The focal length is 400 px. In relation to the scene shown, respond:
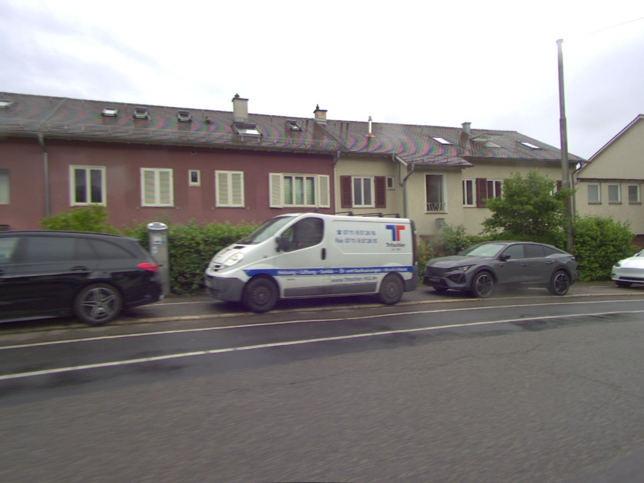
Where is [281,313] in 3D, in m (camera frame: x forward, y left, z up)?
(7.69, 0.79, -1.35)

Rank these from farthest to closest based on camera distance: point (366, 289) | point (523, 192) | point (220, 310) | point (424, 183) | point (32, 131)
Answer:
point (424, 183) → point (523, 192) → point (32, 131) → point (366, 289) → point (220, 310)

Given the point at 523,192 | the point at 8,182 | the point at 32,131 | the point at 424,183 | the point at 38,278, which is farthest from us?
the point at 424,183

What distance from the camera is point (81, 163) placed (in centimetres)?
1457

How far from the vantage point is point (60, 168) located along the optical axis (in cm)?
1434

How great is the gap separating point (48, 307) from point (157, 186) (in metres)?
10.4

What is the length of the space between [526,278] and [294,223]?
696 centimetres

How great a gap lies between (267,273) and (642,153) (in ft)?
90.3

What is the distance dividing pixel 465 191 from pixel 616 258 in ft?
27.1

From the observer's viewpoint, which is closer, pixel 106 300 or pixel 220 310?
pixel 106 300

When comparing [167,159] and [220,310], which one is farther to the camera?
[167,159]

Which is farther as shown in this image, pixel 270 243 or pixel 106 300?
pixel 270 243

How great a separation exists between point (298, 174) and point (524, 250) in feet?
32.7

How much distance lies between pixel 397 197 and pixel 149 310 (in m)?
14.0

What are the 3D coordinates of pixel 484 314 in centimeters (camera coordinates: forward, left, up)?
(811, -328, -142)

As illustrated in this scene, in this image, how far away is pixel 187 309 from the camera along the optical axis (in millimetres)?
7515

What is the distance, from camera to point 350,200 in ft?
61.4

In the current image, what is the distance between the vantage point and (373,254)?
875 centimetres

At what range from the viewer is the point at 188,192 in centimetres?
1599

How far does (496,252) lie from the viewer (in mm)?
10822

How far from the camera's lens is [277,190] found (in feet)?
56.8

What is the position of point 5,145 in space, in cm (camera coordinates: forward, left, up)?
(1373, 1119, 328)

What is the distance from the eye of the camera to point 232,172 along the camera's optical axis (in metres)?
16.6
